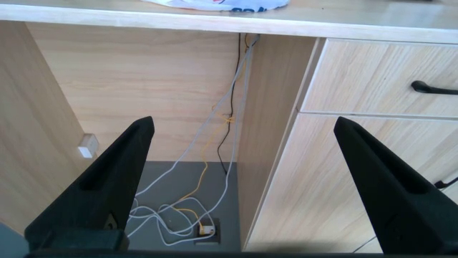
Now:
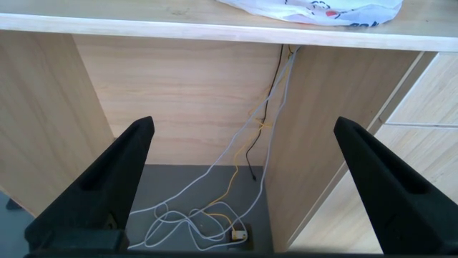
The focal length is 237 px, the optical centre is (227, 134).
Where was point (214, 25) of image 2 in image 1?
[96, 11]
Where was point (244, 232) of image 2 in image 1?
[212, 227]
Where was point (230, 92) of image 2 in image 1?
[194, 88]
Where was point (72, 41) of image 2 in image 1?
[29, 35]
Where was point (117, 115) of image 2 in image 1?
[85, 111]
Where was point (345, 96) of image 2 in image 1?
[278, 87]
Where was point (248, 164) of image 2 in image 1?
[220, 160]
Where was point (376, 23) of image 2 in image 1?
[262, 8]
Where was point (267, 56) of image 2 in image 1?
[226, 51]
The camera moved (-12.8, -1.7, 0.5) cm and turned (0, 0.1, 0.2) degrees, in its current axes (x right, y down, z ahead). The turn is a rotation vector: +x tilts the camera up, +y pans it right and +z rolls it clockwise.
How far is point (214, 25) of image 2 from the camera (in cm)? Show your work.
In image 1: (96, 11)
Lens distortion: small
Without the rotation = (96, 11) rotated by (0, -0.1, -0.2) degrees = (95, 11)
Disparity in x = 95 - 214 = -119 px
Pixels from centre = 95 - 227 = -132 px
Depth = (focal length * move right - pixels from centre * move ahead) / disparity = (237 * (-12.8) - (-132) * 0.5) / (-119) = (-3033.6 - (-66)) / (-119) = -2967.6 / (-119) = 24.9 cm
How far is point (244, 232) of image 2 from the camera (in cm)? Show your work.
In image 1: (212, 227)
Lens distortion: small
Without the rotation = (212, 227) rotated by (0, -0.1, -0.2) degrees = (212, 227)
Disparity in x = 212 - 244 = -32 px
Pixels from centre = 212 - 227 = -15 px
Depth = (focal length * move right - pixels from centre * move ahead) / disparity = (237 * (-12.8) - (-15) * 0.5) / (-32) = (-3033.6 - (-7.5)) / (-32) = -3026.1 / (-32) = 94.6 cm
